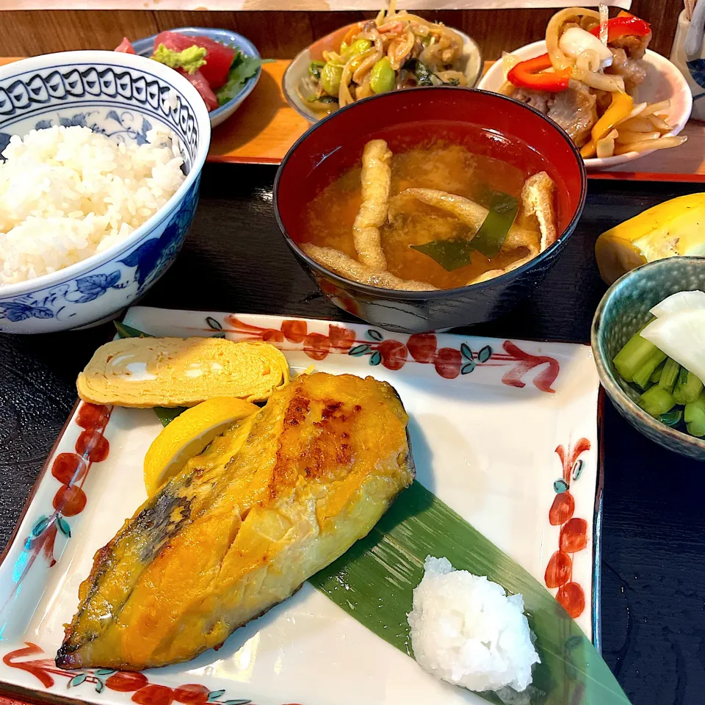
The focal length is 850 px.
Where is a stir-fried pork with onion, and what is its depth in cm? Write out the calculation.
Pixel: (593, 82)
Endpoints: (546, 37), (662, 148)
Size in the image = √((662 - 546)² + (148 - 37)²) = 161 px
Real size ≈ 7.7 cm
Distance = focal length · real size / size in the image = 850 · 7.7 / 161 = 40.7 cm
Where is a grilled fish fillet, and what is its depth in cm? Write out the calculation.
Pixel: (244, 526)
Endpoints: (62, 667), (399, 402)
Size in the image = √((399 - 62)² + (667 - 402)²) = 429 px
Real size ≈ 14.1 cm
Distance = focal length · real size / size in the image = 850 · 14.1 / 429 = 27.9 cm
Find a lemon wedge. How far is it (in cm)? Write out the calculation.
Pixel: (190, 436)
Endpoints: (145, 474), (241, 399)
Size in the image = √((241 - 145)² + (474 - 399)²) = 122 px
Real size ≈ 4.4 cm
Distance = focal length · real size / size in the image = 850 · 4.4 / 122 = 30.7 cm
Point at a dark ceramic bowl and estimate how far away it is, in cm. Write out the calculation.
Pixel: (397, 129)
Endpoints: (276, 208), (584, 180)
Size in the image = √((584 - 276)² + (208 - 180)²) = 309 px
Real size ≈ 12.2 cm
Distance = focal length · real size / size in the image = 850 · 12.2 / 309 = 33.6 cm
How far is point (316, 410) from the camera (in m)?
0.294
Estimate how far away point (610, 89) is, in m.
0.402
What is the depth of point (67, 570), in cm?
30.2
